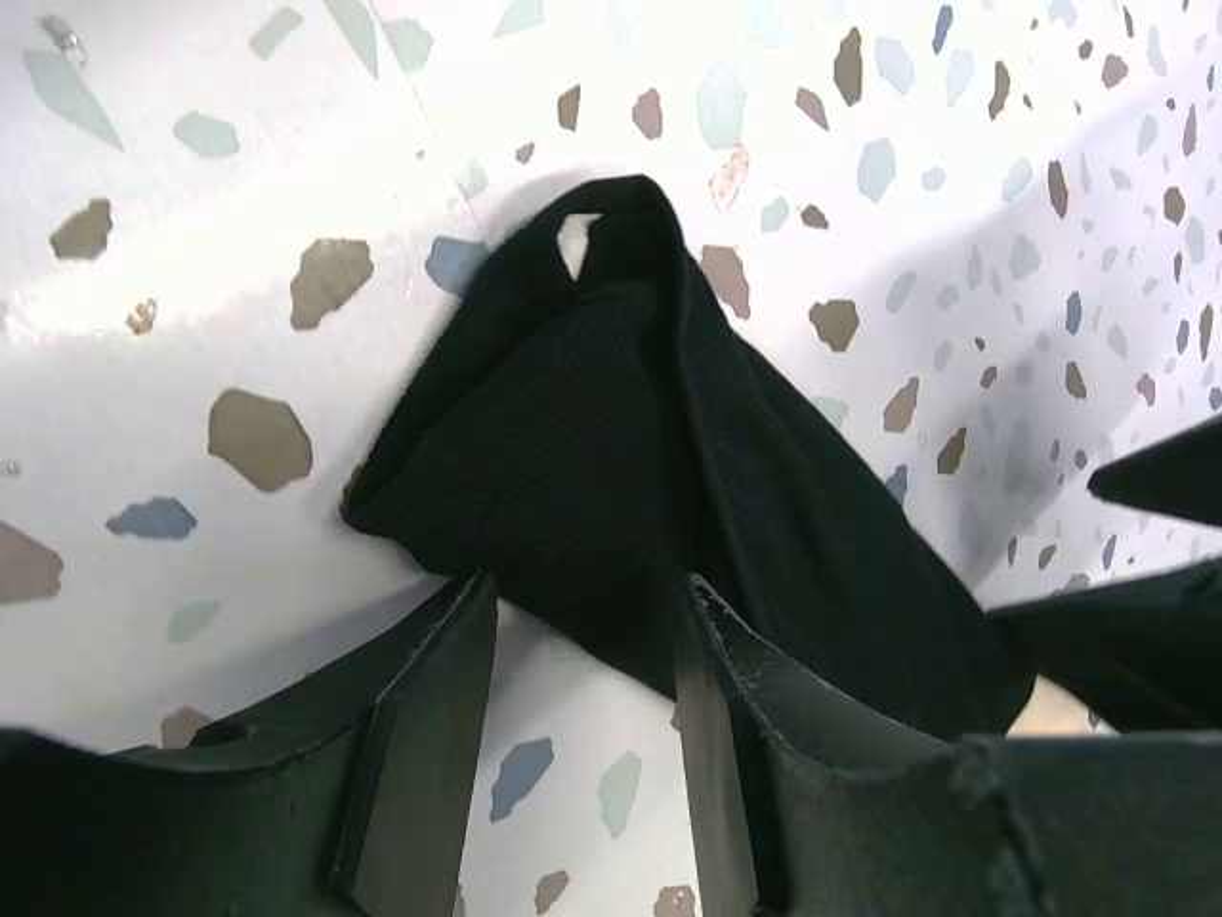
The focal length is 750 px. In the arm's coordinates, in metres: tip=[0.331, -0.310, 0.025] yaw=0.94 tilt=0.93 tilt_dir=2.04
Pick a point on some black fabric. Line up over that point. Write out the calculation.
Black fabric: pixel (592, 444)
Where the gripper would land: (559, 578)
Offset right in the image ≈ 0.008 m
Offset up in the image ≈ 0.028 m
Image right, in the arm's axes = (cos(yaw), sin(yaw)) = (cos(0.94), sin(0.94)) = (0.590, 0.808)
Image up, in the arm's axes = (-sin(yaw), cos(yaw)) = (-0.808, 0.590)
Move = offset right * image right + offset up * image up = 0.008 * (0.590, 0.808) + 0.028 * (-0.808, 0.590) = (-0.018, 0.023) m
Target = tip + move = (0.331, -0.310) + (-0.018, 0.023) = (0.313, -0.287) m
Distance to move = sqrt((-0.018)^2 + 0.023^2) = 0.029 m
Lined up to begin with (within 0.02 m)? 0.029 >= 0.02, so no
